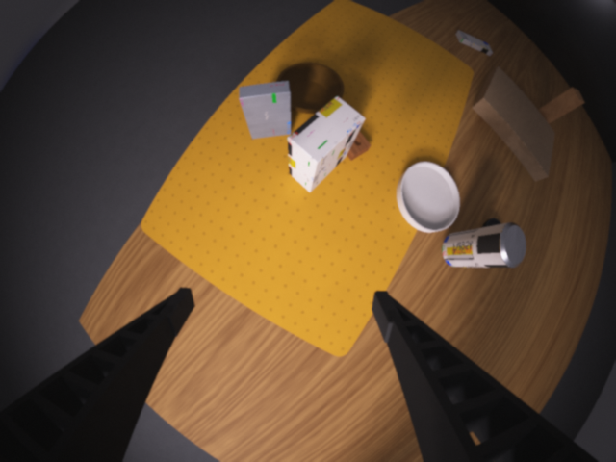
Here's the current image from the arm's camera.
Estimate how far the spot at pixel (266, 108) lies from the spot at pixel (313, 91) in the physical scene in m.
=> about 0.126 m
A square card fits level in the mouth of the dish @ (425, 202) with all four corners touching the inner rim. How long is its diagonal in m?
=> about 0.104 m
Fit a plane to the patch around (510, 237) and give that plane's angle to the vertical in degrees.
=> about 89 degrees
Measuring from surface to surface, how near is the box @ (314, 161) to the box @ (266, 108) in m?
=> about 0.043 m
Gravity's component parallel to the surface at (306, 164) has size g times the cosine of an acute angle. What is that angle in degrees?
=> about 0 degrees
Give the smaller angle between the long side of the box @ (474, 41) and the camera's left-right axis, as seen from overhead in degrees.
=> about 3 degrees
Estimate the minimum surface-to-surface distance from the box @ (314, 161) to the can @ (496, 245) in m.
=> about 0.199 m
